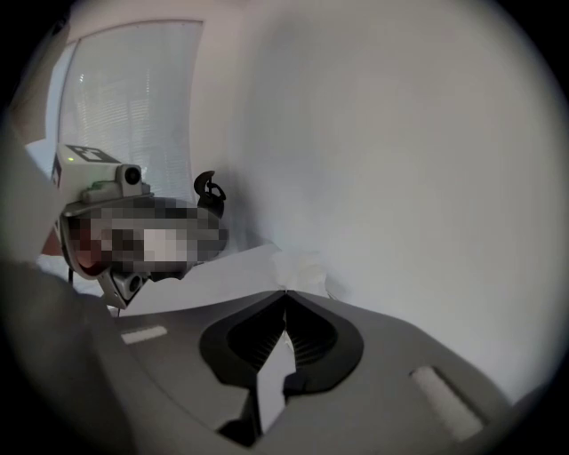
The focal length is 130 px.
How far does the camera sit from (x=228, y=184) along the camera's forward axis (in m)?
1.04

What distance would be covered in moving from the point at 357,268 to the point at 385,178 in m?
0.20

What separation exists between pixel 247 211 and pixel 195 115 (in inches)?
32.68

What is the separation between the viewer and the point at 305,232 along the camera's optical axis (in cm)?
41.0

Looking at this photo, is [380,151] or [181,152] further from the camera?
[181,152]

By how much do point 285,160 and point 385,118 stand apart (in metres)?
0.30

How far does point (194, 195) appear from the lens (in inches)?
36.89

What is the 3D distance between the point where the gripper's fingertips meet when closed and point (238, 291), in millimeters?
342

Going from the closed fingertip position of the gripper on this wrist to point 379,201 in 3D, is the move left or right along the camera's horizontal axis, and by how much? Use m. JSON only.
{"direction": "right", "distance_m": 0.183}

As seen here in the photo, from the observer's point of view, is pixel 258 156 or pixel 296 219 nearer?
pixel 296 219

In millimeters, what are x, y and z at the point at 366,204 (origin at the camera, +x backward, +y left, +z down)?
(-243, -162, -40)

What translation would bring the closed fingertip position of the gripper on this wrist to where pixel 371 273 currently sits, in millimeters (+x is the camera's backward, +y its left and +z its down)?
(-150, -195, 53)

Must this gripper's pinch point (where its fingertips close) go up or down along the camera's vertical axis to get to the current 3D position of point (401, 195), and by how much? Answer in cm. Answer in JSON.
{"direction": "up", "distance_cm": 10.3}

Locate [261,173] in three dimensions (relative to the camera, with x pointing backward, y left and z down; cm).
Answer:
(-55.9, 10.2, -22.2)

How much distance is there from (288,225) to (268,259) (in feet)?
0.49

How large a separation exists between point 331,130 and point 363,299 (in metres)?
0.41

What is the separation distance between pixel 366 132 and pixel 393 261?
0.25 m

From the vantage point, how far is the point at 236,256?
1.615 feet

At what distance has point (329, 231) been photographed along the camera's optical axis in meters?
0.33

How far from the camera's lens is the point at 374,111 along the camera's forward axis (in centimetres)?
17.6

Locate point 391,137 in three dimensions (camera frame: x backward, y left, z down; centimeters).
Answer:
(-17.1, -18.3, -15.1)

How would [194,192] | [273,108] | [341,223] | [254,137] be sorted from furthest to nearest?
1. [194,192]
2. [254,137]
3. [273,108]
4. [341,223]

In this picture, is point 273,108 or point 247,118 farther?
point 247,118

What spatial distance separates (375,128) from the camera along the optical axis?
0.19m

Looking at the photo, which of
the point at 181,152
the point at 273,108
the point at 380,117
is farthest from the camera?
the point at 181,152

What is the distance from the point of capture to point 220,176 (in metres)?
0.98

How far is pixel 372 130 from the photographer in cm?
19.3
